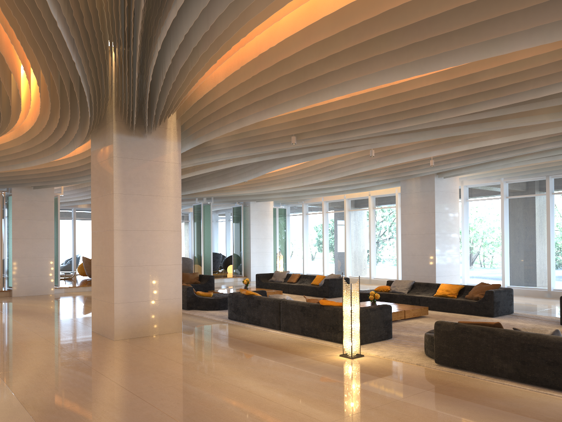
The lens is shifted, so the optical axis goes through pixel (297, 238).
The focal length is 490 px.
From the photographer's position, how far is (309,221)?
74.0 feet

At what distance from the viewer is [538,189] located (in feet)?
47.5

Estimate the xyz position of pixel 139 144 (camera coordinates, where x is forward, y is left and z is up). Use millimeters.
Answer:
(8576, 2797, 1660)

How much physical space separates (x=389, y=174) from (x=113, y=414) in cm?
1094

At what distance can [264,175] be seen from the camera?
53.4 ft

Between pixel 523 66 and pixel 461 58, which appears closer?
pixel 461 58

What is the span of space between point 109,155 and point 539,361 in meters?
7.24

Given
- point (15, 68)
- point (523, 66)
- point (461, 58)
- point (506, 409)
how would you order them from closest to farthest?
1. point (506, 409)
2. point (461, 58)
3. point (523, 66)
4. point (15, 68)

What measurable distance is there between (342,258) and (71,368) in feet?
50.2

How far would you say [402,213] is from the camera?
592 inches

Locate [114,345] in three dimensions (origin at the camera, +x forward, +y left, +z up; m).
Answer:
(7.88, 2.97, -1.72)

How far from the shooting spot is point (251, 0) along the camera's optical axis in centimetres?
434

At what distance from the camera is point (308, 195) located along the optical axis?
19.7 meters

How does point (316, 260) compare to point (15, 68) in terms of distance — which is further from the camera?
point (316, 260)

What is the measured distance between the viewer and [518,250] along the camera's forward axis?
14.9 m

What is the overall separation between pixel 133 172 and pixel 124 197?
1.55 feet

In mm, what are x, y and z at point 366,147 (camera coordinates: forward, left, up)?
(9810, -1391, 1844)

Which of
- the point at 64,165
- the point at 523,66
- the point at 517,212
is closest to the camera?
the point at 523,66

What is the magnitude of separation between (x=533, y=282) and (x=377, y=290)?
5202mm

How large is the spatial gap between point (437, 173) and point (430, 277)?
9.89ft

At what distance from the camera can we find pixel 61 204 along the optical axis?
2277cm

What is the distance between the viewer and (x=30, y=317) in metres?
11.1

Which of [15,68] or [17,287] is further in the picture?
[17,287]
